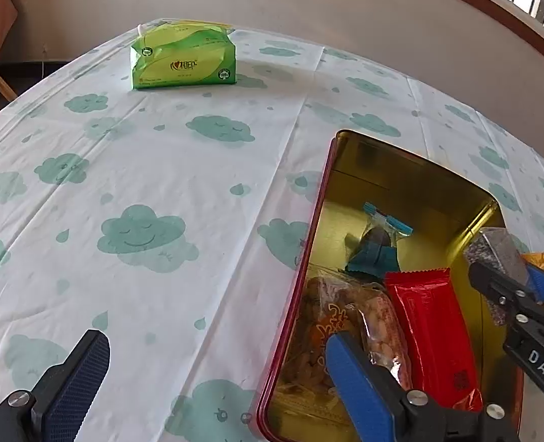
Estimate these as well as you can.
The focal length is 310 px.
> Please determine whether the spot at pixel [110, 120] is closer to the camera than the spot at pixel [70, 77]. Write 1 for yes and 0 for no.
1
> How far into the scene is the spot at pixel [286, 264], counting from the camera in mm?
About 221 mm
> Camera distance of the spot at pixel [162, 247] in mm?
About 212 mm
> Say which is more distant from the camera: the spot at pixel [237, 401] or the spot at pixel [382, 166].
The spot at pixel [382, 166]
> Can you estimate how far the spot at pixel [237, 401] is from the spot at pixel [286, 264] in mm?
About 101 mm
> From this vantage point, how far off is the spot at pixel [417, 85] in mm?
About 510 mm
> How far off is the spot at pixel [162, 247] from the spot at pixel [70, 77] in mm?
About 366 mm
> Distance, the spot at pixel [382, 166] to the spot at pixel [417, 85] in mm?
About 369 mm
